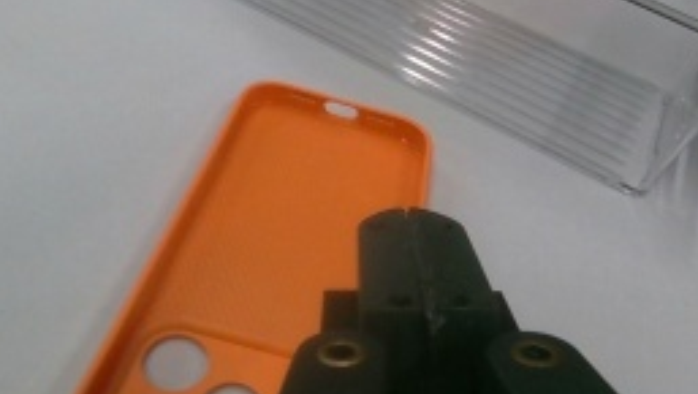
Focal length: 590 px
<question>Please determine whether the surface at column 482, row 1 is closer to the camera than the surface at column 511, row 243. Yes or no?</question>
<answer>No.</answer>
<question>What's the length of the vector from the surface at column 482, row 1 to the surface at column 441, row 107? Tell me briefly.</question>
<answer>The distance is about 10.9 cm.</answer>
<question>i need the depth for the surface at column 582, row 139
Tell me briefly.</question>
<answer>About 26.3 cm from the camera.</answer>
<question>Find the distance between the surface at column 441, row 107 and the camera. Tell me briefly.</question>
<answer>Looks like 26.1 cm.</answer>
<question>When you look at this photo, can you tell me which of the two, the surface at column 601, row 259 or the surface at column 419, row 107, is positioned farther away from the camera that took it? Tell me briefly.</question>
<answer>The more distant is the surface at column 419, row 107.</answer>
